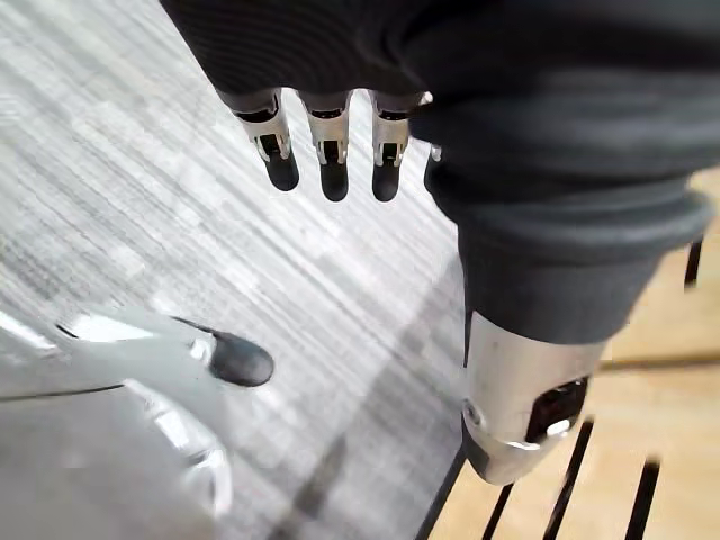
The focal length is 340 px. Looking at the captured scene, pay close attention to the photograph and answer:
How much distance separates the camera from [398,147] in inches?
6.06

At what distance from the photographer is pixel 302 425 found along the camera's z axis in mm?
590

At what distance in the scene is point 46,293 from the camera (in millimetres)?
496

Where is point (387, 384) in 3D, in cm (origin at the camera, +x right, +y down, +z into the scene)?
(3.6, 20.3, 65.6)

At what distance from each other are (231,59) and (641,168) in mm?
88

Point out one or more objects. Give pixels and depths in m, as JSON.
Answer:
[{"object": "floor", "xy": [134, 156], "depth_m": 0.593}]

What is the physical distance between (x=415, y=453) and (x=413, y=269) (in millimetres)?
366

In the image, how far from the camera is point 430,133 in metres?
0.07

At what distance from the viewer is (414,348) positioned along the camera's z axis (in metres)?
0.69

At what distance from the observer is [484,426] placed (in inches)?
3.89

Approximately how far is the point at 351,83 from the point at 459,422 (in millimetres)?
712

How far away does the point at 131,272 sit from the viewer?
0.54 metres

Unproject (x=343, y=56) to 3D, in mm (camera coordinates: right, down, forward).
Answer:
(-5, -49, 75)

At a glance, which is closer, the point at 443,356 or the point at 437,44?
the point at 437,44

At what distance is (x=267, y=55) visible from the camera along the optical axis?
0.257ft

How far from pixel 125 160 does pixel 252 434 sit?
51.5cm

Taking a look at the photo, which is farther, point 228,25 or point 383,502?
point 383,502

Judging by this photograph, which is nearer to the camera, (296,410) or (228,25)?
(228,25)
